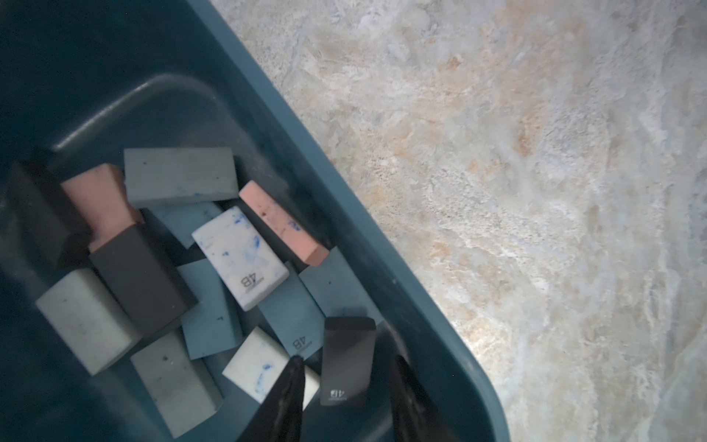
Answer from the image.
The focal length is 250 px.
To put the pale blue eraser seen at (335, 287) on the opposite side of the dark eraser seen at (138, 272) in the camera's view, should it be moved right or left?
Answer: left
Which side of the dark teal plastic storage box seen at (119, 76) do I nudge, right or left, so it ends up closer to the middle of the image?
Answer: left
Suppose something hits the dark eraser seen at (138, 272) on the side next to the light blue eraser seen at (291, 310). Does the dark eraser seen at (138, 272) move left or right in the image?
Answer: left
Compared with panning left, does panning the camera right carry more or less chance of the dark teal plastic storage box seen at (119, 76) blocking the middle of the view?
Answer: less
